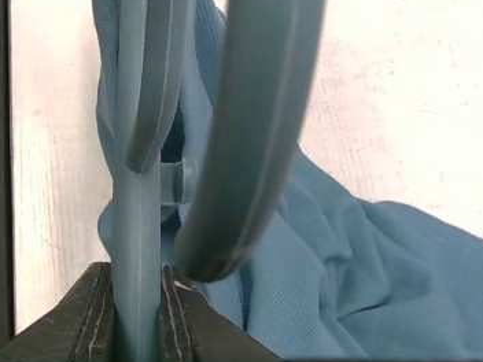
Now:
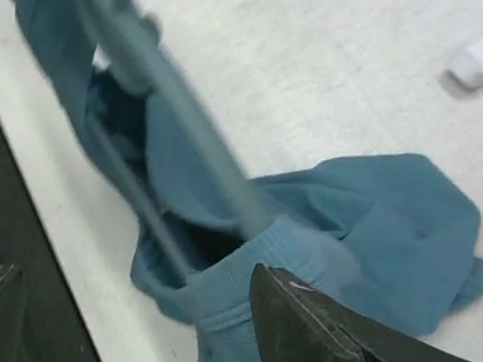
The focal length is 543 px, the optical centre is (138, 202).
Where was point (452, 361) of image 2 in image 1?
on the gripper
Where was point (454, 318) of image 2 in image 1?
out of view
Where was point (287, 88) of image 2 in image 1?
[374, 88]
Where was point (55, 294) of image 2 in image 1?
out of view
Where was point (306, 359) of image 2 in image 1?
on the gripper
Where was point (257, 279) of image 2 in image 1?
on the gripper
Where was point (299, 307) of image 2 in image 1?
on the gripper
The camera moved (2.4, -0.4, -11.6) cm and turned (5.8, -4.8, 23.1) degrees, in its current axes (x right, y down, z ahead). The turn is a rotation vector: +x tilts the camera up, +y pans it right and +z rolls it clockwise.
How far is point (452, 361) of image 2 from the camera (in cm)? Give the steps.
In image 1: it moves with the camera, so can't triangulate
Depth: about 8.1 cm
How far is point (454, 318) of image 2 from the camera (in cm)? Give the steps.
In image 1: out of view, so can't triangulate
Depth: about 40.3 cm
